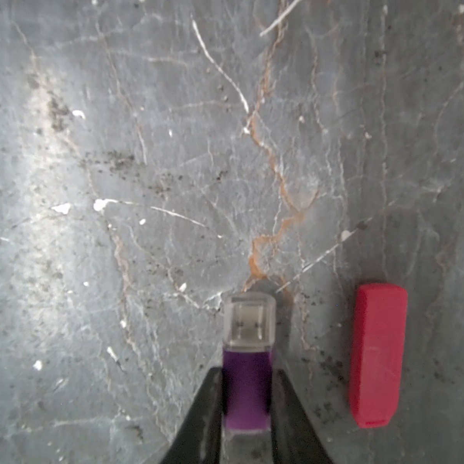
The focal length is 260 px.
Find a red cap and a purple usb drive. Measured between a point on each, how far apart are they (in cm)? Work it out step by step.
Red cap: at (381, 298), depth: about 10.4 cm
Purple usb drive: at (249, 413), depth: about 8.6 cm
Offset across the image: about 6.1 cm
Depth offset = 10.4 - 8.6 = 1.8 cm
Distance = sqrt(offset across the image^2 + depth offset^2) = sqrt(6.1^2 + 1.8^2) = 6.4 cm
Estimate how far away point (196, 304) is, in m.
0.102
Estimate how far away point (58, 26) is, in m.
0.084
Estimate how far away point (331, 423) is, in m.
0.119
